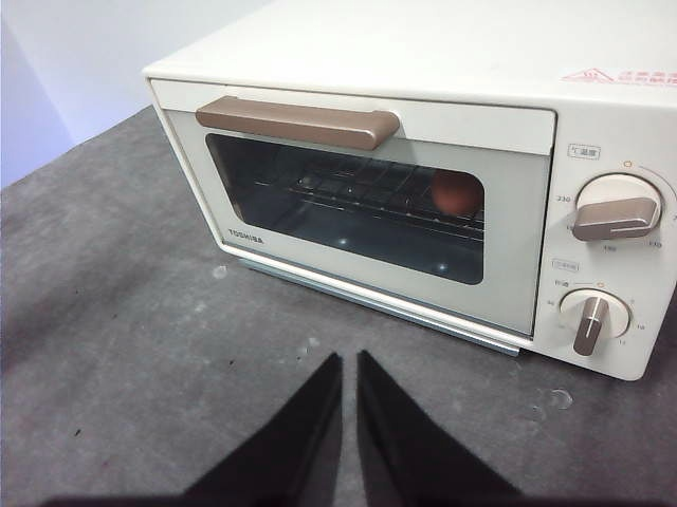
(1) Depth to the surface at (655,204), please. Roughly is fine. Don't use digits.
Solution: Eight inches.
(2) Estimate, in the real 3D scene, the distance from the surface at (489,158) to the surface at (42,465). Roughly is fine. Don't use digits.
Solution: Fourteen inches.
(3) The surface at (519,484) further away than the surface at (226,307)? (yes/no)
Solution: No.
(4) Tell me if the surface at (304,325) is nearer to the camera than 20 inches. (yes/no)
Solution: Yes.
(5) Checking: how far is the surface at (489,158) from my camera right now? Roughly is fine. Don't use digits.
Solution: Ten inches.
